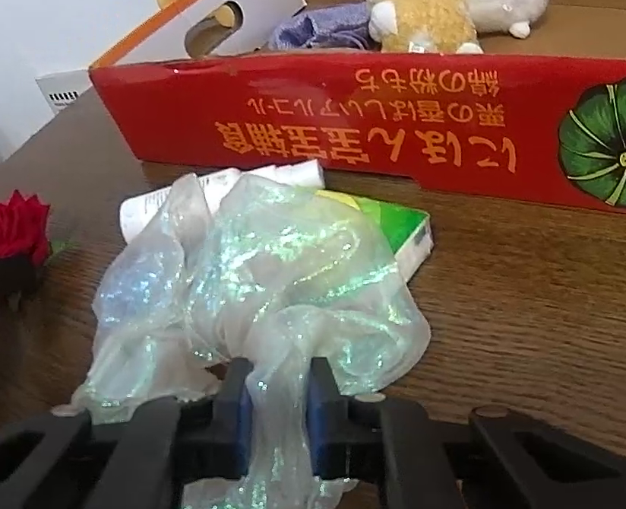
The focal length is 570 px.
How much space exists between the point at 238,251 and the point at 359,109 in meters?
0.106

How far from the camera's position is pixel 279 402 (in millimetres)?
123

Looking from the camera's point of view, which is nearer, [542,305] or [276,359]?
[276,359]

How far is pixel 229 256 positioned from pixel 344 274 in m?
0.032

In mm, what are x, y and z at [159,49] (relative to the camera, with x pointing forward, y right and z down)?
(347, -100, -135)

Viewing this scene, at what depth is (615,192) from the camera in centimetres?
19.9

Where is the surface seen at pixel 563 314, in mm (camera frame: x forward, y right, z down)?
(183, 88, 21)

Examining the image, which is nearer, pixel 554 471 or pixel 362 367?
pixel 554 471

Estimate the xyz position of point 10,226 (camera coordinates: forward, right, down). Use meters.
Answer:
(0.278, -0.165, -0.015)

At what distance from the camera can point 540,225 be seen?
0.216 metres

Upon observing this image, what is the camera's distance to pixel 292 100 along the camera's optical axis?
24.5 cm

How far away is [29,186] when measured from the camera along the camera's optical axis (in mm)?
383

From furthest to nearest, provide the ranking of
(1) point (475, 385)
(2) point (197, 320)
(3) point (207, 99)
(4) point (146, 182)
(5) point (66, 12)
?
(5) point (66, 12) → (4) point (146, 182) → (3) point (207, 99) → (1) point (475, 385) → (2) point (197, 320)

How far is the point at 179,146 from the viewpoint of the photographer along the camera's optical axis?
0.318m

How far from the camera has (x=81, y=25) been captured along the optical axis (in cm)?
98.9

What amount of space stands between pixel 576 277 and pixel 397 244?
0.069 metres

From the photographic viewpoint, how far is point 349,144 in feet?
0.826

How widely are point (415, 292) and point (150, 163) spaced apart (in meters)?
0.209

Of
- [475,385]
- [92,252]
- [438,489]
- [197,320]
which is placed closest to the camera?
[438,489]

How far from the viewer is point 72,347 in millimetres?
242

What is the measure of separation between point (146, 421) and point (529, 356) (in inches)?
5.33

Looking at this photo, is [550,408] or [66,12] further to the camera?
[66,12]

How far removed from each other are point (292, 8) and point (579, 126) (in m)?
0.334
